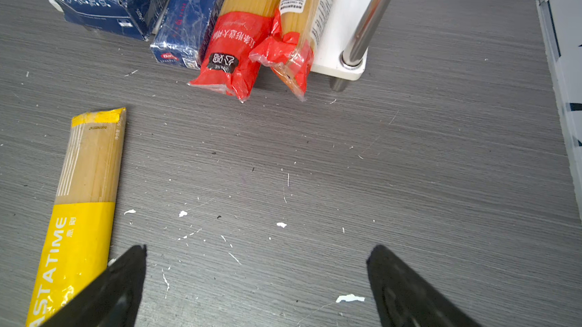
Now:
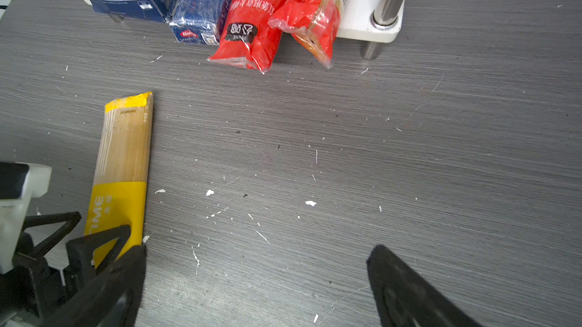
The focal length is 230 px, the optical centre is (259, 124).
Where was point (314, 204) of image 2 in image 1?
[284, 226]
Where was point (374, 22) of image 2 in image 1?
[343, 61]
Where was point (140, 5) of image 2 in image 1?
[119, 22]
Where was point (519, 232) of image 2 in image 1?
[454, 250]
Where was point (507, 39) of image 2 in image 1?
[448, 83]
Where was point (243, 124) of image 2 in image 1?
[219, 145]
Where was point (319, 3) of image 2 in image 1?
[296, 44]
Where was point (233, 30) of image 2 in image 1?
[215, 60]
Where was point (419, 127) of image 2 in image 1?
[378, 156]
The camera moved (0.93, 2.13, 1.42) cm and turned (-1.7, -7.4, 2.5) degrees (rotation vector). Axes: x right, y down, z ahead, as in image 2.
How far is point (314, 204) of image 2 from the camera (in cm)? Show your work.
In image 1: (284, 226)
Lens distortion: small, but non-square pixels can throw off triangulation
Depth ~ 29.0 cm
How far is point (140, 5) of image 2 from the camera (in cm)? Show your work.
In image 1: (119, 22)
Lens distortion: small, but non-square pixels can throw off triangulation
Depth ~ 30.8 cm
